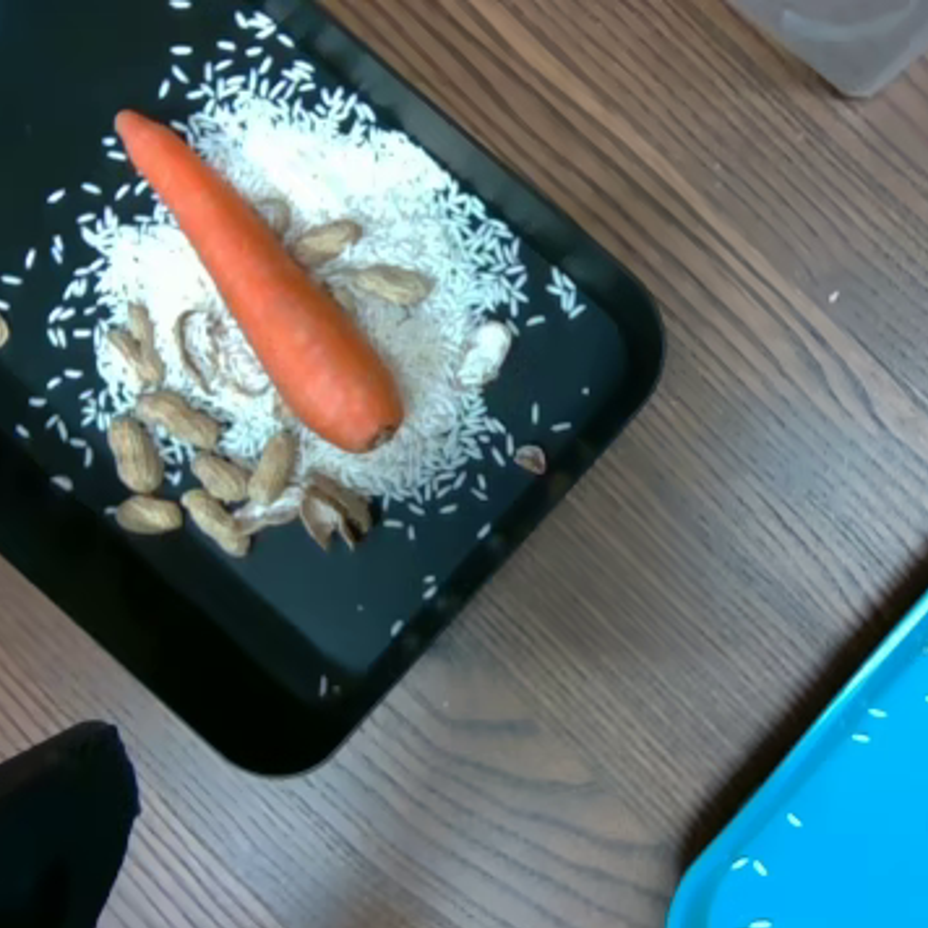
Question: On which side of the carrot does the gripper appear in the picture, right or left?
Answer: right

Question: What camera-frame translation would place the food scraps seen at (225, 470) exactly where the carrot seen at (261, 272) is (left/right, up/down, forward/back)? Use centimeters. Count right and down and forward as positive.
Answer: (2.2, -5.7, -3.2)

